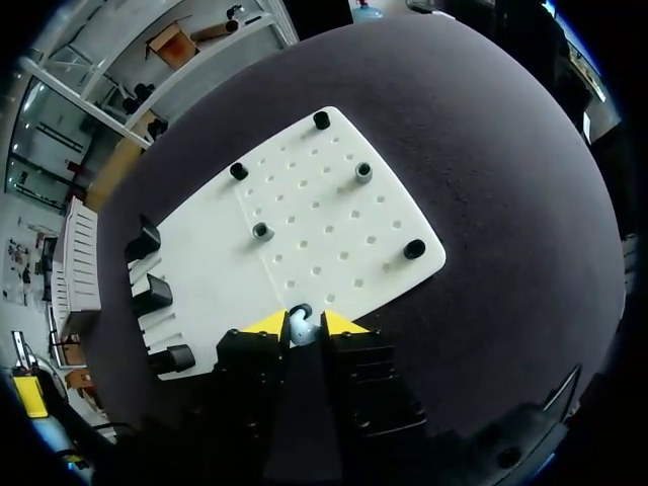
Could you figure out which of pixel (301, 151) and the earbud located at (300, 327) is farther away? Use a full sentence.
Of pixel (301, 151) and the earbud located at (300, 327), the more remote from the camera is pixel (301, 151).
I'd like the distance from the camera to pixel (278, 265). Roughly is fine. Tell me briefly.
The depth of pixel (278, 265) is 15 centimetres.
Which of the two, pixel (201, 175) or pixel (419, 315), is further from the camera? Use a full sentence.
Between pixel (201, 175) and pixel (419, 315), the more distant from the lens is pixel (201, 175).
